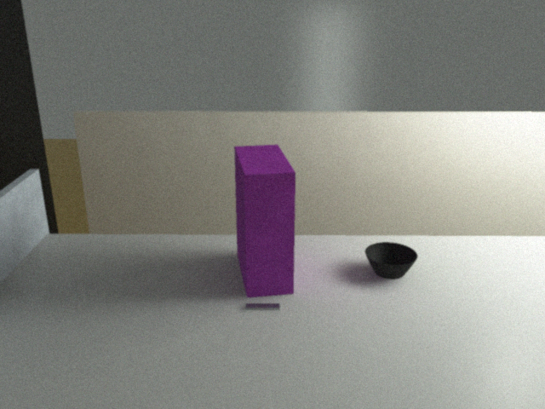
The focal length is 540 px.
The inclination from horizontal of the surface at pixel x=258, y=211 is 90°.
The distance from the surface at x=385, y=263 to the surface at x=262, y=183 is 37.0 centimetres.
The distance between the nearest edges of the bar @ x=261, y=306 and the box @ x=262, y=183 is 2.6 centimetres.
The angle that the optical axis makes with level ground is 22°.
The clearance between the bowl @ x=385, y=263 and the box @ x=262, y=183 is 16.2 centimetres.
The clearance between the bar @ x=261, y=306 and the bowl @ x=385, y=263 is 21.6 centimetres.
